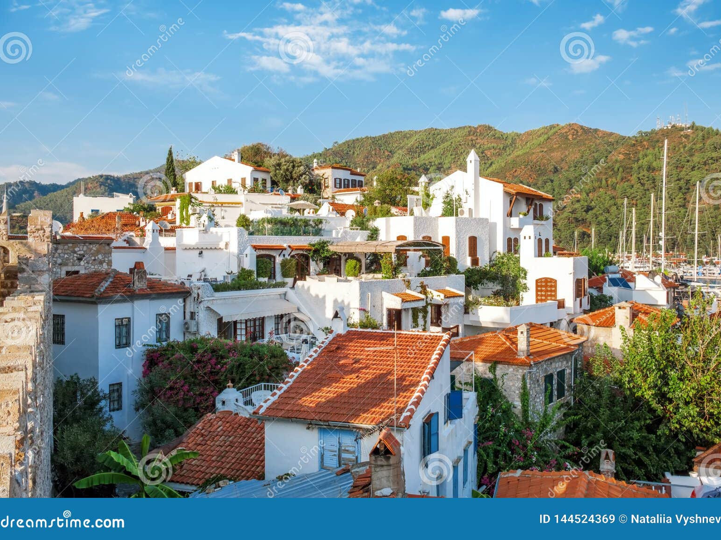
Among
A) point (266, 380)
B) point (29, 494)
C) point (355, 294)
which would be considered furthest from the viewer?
point (355, 294)

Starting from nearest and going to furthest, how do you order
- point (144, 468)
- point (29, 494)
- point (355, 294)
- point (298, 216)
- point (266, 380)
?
point (29, 494) < point (144, 468) < point (266, 380) < point (355, 294) < point (298, 216)

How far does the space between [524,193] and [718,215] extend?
27.1 metres

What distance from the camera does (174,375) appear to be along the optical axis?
17064 millimetres

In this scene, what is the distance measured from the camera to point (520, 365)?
1710cm

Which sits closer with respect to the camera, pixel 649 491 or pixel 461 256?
pixel 649 491

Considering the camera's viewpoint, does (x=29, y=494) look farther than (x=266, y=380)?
No

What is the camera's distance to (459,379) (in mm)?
17256

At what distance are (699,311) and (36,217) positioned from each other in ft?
61.1

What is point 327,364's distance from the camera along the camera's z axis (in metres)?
11.9

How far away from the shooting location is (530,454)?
15874mm

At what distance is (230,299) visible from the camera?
2198cm

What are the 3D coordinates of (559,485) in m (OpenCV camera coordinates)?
(3.17, 3.44, 9.88)

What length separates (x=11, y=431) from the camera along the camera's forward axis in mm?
4638

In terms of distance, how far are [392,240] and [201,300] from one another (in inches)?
411

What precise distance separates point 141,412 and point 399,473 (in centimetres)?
1171

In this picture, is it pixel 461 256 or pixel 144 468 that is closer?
pixel 144 468

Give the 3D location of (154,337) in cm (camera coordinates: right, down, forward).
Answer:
(-617, 201, 1870)

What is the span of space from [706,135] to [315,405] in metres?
56.8

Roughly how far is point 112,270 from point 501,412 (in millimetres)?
12656

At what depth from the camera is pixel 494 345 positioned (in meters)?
18.5

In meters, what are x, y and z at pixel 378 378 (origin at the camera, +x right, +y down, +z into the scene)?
(0.33, 1.94, 11.14)

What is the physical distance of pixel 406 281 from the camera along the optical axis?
1013 inches
